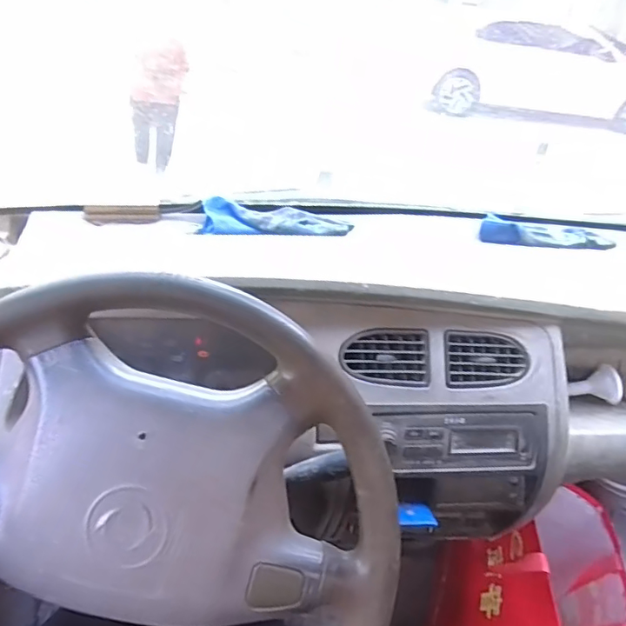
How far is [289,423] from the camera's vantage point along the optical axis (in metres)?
0.358

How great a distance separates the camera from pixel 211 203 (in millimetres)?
718

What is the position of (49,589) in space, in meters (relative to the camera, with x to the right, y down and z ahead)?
(-0.172, 0.180, 0.338)

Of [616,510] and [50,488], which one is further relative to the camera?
[616,510]

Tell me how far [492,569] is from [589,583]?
16.2cm

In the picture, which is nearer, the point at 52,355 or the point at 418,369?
the point at 52,355

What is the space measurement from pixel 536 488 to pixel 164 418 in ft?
1.379

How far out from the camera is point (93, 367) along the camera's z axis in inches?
13.57

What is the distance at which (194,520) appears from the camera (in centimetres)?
34.0

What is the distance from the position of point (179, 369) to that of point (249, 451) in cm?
27.3

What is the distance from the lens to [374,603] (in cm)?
34.3

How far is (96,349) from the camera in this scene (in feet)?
1.195

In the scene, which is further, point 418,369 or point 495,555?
point 495,555

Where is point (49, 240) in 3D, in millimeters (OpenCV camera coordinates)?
(-332, -92, 654)

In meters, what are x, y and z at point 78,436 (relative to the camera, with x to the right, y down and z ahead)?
(-0.154, 0.081, 0.341)

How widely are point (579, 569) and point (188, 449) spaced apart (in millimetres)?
799

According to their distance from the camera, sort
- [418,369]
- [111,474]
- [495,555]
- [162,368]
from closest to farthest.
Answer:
1. [111,474]
2. [418,369]
3. [162,368]
4. [495,555]

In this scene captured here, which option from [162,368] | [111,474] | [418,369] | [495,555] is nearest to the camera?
[111,474]

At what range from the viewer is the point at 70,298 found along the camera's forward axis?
1.146ft

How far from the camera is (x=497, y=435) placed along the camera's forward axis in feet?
1.779

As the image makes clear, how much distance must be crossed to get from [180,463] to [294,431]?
0.079 m

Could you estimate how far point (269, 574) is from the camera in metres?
0.344

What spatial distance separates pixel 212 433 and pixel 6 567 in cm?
15.4
